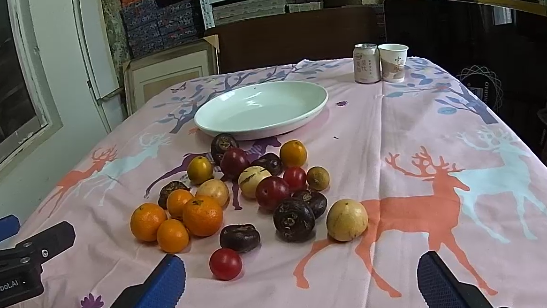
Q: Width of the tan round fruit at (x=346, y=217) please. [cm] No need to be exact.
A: 4
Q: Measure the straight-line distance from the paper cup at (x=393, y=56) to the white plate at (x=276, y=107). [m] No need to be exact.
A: 0.30
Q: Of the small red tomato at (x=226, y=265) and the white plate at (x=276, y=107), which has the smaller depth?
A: small red tomato
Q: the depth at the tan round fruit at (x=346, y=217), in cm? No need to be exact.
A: 27
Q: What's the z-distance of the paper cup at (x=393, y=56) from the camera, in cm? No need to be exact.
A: 61
